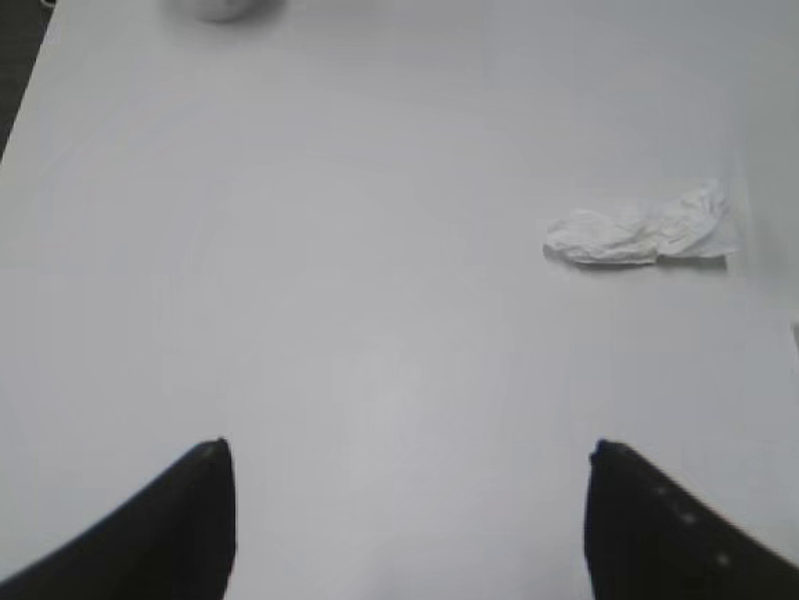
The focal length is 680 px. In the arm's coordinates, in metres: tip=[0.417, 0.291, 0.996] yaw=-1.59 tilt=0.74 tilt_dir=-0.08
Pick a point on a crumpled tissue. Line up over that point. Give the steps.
Crumpled tissue: at (639, 230)
Where the gripper would land: (372, 553)
Error right in the image ≈ 0.143 m
Error up in the image ≈ 0.170 m
Image right, in the arm's axes = (cos(yaw), sin(yaw)) = (cos(-1.59), sin(-1.59)) = (-0.019, -1.000)
Image up, in the arm's axes = (-sin(yaw), cos(yaw)) = (1.000, -0.019)
Move = error right × image right + error up × image up = 0.143 × (-0.019, -1.000) + 0.170 × (1.000, -0.019) = (0.167, -0.146) m
New position = tip + move = (0.417, 0.291) + (0.167, -0.146) = (0.584, 0.145) m
Length of the move = √(0.167² + (-0.146)²) = 0.222 m
Already lined up (within 0.02 m)? 0.222 ≥ 0.02, so no
